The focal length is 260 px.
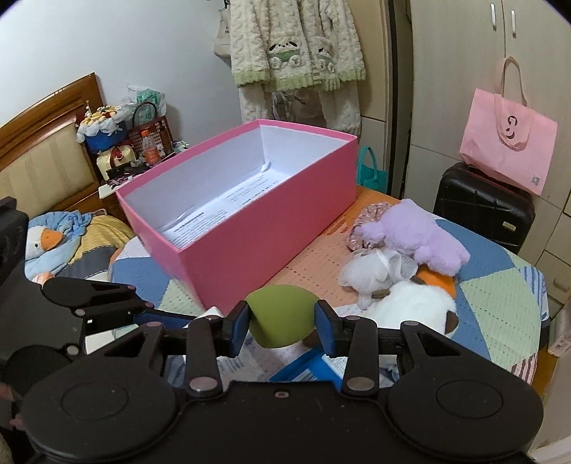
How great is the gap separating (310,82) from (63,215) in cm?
114.0

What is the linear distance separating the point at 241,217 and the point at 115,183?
100.9 cm

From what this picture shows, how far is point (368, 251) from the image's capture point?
10.20 inches

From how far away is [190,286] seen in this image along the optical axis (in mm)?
234

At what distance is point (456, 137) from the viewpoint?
750 millimetres

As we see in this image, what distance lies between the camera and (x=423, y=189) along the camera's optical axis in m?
0.991

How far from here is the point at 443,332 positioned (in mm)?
169

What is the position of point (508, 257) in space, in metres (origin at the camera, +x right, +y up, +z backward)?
(0.326, -0.014, -0.278)

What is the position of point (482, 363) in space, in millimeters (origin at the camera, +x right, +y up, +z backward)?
(57, -33, -54)

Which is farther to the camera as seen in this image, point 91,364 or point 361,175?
point 361,175

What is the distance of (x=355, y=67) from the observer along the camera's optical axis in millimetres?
856

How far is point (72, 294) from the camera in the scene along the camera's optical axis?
0.498ft

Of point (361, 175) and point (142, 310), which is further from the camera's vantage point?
point (361, 175)

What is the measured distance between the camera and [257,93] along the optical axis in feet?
2.836

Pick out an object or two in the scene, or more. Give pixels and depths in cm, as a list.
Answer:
- sponge ball [280, 316]: 14.0 cm

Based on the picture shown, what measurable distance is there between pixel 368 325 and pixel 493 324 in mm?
243

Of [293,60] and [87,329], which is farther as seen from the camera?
[293,60]

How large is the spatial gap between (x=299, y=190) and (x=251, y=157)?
228 millimetres
